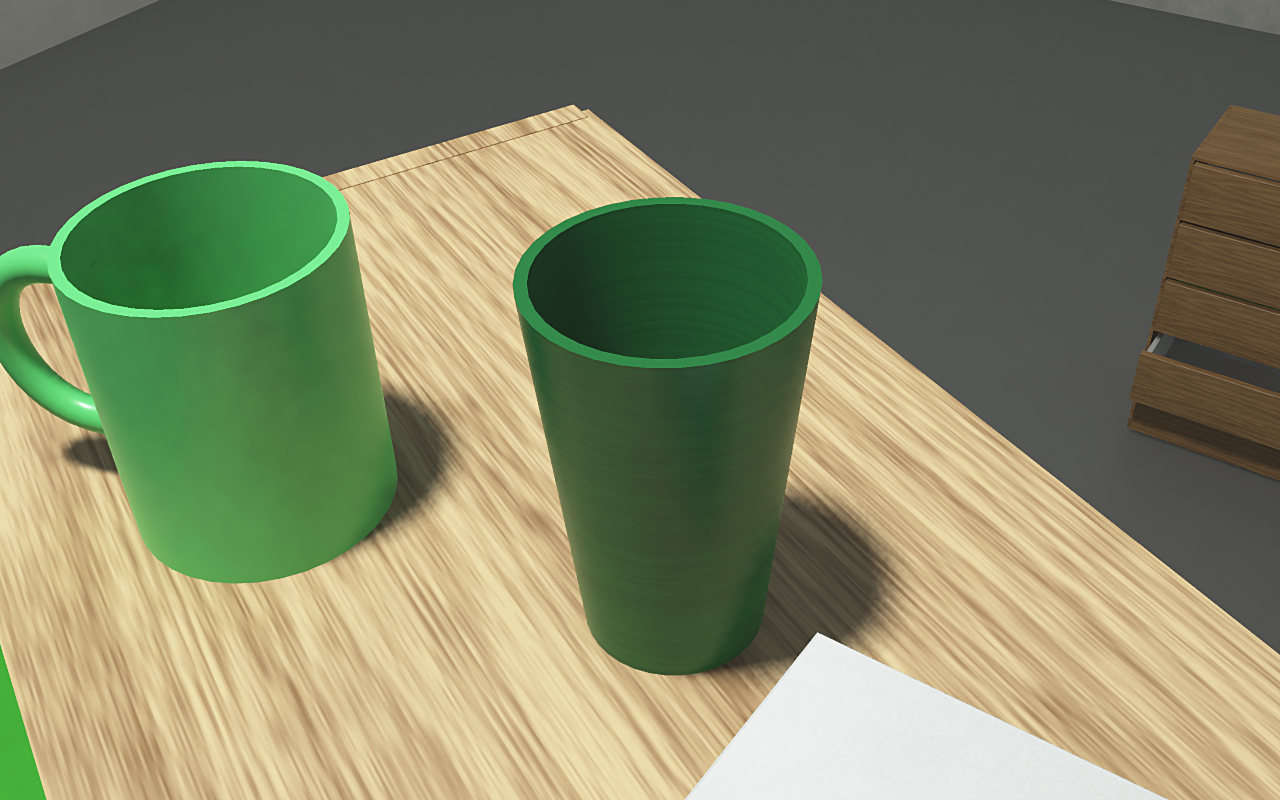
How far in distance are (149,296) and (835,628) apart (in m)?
0.203

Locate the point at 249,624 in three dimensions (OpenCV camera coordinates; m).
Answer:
(-0.100, 0.057, 0.355)

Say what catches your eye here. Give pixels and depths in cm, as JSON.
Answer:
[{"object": "cup", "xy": [670, 429], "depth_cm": 27.9}]

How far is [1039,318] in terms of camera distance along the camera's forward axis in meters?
2.665

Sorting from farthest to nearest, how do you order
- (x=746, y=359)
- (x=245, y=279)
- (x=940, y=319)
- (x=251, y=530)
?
(x=940, y=319), (x=245, y=279), (x=251, y=530), (x=746, y=359)

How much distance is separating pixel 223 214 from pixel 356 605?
0.367 ft

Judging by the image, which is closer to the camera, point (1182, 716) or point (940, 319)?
point (1182, 716)

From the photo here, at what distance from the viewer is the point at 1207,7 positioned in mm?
3692

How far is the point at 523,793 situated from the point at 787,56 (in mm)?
3468

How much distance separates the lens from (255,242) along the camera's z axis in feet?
1.255

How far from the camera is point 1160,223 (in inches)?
114.94

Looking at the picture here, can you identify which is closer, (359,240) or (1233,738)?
(1233,738)

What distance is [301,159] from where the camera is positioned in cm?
325.7

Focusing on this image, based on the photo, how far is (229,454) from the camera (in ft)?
1.114

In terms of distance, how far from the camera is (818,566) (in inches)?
14.36

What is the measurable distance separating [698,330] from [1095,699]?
0.419 feet

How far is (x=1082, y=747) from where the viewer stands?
0.317m

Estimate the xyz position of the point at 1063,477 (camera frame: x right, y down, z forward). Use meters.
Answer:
(0.702, 0.129, 2.309)
